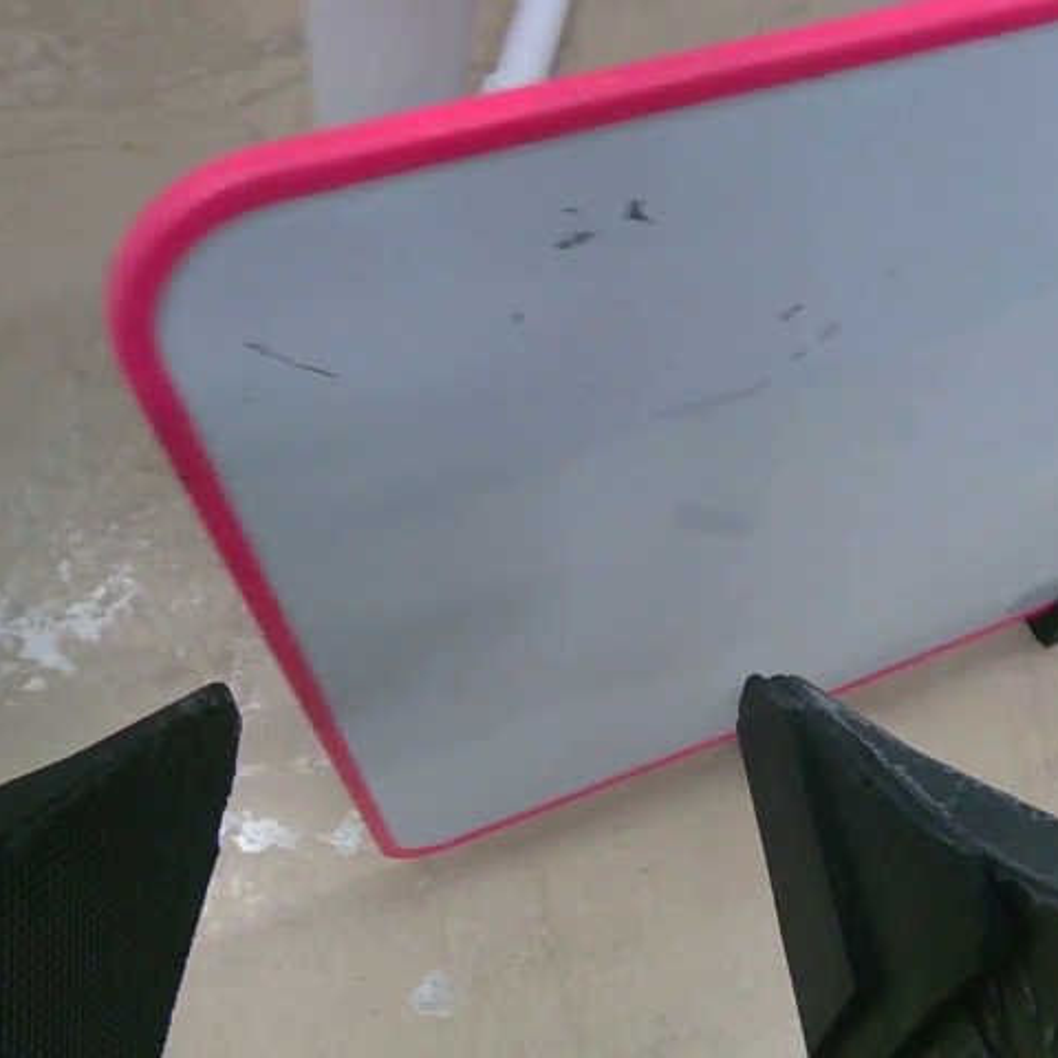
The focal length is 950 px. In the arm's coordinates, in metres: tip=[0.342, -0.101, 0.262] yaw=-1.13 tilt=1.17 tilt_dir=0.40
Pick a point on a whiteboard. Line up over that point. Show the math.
Whiteboard: pixel (682, 369)
Spot straight below the gripper: (467, 775)
Error right in the picture ≈ 0.031 m
Error up in the picture ≈ 0.062 m
Picture right, in the arm's axes = (cos(yaw), sin(yaw)) = (cos(-1.13), sin(-1.13)) = (0.427, -0.904)
Picture up, in the arm's axes = (-sin(yaw), cos(yaw)) = (0.904, 0.427)
Move = error right * picture right + error up * picture up = 0.031 * (0.427, -0.904) + 0.062 * (0.904, 0.427) = (0.069, -0.002) m
New position = tip + move = (0.342, -0.101) + (0.069, -0.002) = (0.411, -0.103) m
Length of the move = sqrt(0.069^2 + (-0.002)^2) = 0.069 m
Lined up before moving (within 0.02 m)? 0.069 >= 0.02, so no
